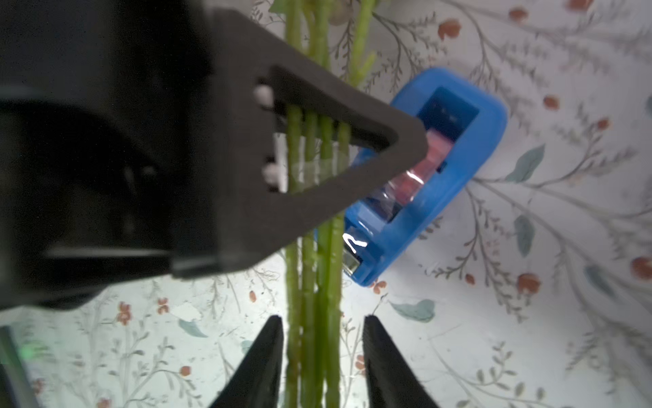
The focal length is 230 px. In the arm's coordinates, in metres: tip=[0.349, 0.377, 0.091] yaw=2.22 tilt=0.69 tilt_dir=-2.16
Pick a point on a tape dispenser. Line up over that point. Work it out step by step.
Tape dispenser: pixel (469, 141)
Spot straight below the gripper: (324, 329)
Gap right in the image ≈ 0.066 m
Gap up in the image ≈ 0.078 m
Image right, in the arm's axes = (cos(yaw), sin(yaw)) = (cos(2.22), sin(2.22)) = (-0.605, 0.797)
Image up, in the arm's axes = (-sin(yaw), cos(yaw)) = (-0.797, -0.605)
Move = gap right * image right + gap up * image up = 0.066 * (-0.605, 0.797) + 0.078 * (-0.797, -0.605) = (-0.102, 0.005) m
New position = tip + move = (0.349, 0.377) + (-0.102, 0.005) = (0.247, 0.382) m
Length of the move = sqrt((-0.102)^2 + 0.005^2) = 0.102 m
Lined up before moving (within 0.02 m)? 0.102 >= 0.02, so no
